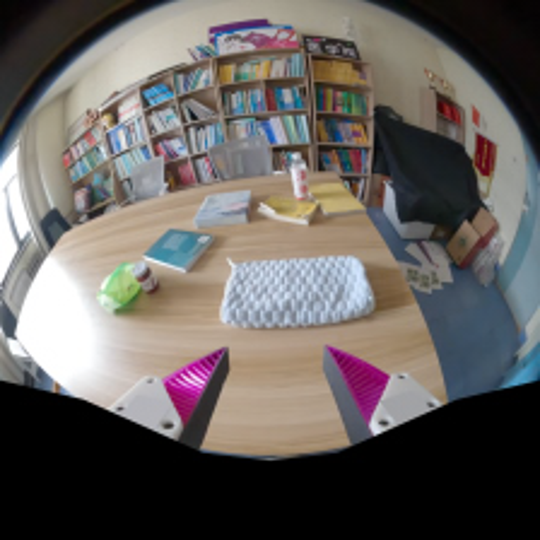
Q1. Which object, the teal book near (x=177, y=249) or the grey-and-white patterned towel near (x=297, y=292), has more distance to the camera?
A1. The teal book.

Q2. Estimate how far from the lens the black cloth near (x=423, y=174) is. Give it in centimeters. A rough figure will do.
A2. 136 centimeters.

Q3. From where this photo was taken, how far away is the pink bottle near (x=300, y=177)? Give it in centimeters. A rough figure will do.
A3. That's 76 centimeters.

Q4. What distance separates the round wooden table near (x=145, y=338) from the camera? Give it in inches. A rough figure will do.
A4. Estimated at 18 inches.

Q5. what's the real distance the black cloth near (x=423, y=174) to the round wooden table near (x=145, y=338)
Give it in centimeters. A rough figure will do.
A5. Around 219 centimeters, point to point.

